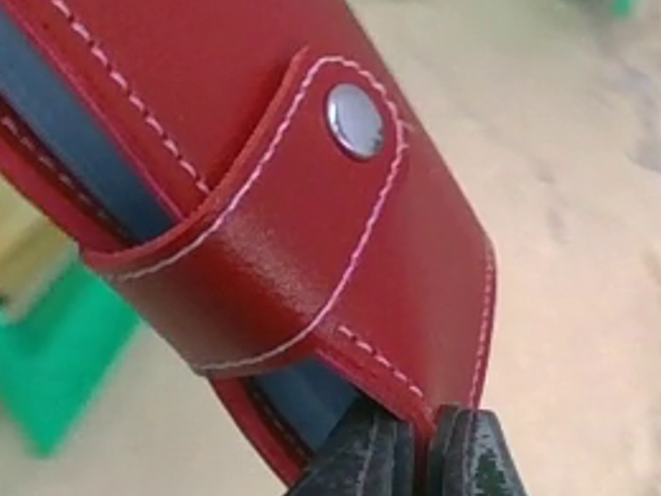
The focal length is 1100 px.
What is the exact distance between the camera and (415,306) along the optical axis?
149 millimetres

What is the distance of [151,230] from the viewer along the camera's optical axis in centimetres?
13.4

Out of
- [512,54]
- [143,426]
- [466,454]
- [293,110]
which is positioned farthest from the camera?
[512,54]

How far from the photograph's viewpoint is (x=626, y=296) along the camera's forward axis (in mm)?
489

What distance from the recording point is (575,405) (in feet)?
1.496

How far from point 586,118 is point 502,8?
6.4cm

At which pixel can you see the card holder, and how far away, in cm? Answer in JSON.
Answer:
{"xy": [156, 8], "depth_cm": 13.0}

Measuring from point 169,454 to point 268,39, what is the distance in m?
0.242

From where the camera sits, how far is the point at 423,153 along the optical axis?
0.154 m

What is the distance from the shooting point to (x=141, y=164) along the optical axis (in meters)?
0.126

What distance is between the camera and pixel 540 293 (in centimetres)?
46.2

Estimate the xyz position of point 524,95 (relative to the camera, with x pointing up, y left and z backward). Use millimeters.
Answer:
(69, -89, -486)

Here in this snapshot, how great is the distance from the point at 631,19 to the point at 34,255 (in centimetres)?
33.5

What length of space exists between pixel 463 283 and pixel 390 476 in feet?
0.170

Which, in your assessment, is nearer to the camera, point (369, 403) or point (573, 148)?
point (369, 403)

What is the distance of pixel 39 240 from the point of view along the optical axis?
0.340 m

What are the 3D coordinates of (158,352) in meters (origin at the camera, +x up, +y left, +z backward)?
(-0.034, 0.054, -0.368)
